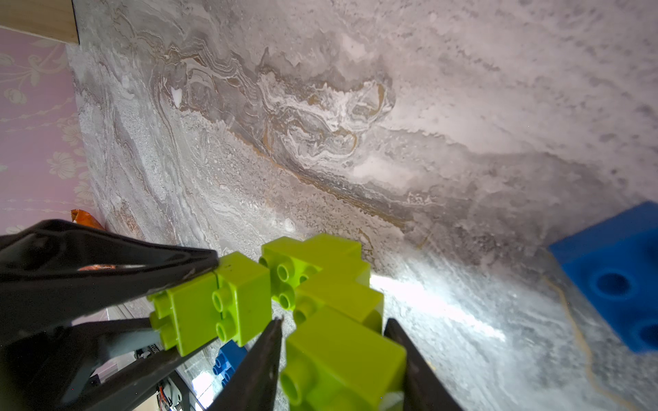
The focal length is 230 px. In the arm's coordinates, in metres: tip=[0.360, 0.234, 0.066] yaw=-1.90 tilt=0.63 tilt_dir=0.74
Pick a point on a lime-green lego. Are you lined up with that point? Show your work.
Lime-green lego: pixel (345, 365)
Spot straight below the gripper: (379, 276)
Gap right in the picture ~ 0.019 m (measured in the arm's xy plane; from this camera angle, the point appears left of the landing spot)
Gap up in the picture ~ 0.013 m (measured in the arm's xy plane; from this camera angle, the point appears below the landing spot)
Picture right, in the arm's axes = (cos(yaw), sin(yaw)) = (cos(-1.90), sin(-1.90)) = (-0.323, -0.946)
Picture up, in the arm's axes = (-sin(yaw), cos(yaw)) = (0.946, -0.323)
Move = gap right * picture right + gap up * picture up = 0.019 * (-0.323, -0.946) + 0.013 * (0.946, -0.323) = (0.006, -0.022) m
Target = tip + move = (0.360, 0.234) + (0.006, -0.022) = (0.366, 0.212) m
Distance to move = sqrt(0.006**2 + (-0.022)**2) = 0.023 m
Lined up (within 0.02 m)? 0.023 >= 0.02, so no
